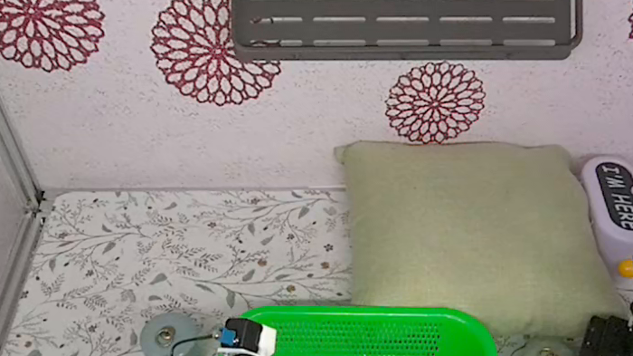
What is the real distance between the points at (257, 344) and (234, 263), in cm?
48.2
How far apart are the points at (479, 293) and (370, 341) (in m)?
0.172
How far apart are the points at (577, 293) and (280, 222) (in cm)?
51.2
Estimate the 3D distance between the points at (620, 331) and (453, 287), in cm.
22.6
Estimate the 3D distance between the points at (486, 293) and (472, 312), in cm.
3.6
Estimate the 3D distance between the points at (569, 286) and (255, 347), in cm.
52.6
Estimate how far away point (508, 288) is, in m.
0.964
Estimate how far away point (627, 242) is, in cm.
104.6
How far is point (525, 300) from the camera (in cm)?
96.7
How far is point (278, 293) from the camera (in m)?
1.098
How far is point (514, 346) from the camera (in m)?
1.032
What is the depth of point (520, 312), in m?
0.966
